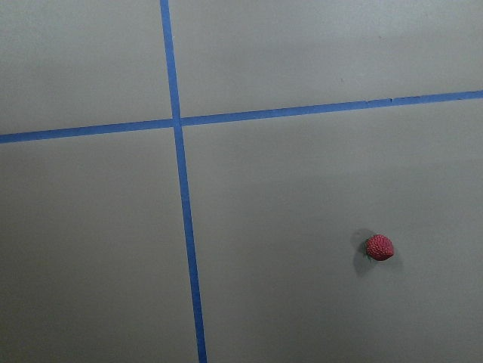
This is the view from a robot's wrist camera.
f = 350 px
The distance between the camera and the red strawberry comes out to 16.1 inches.
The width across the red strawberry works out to 1.1 inches.
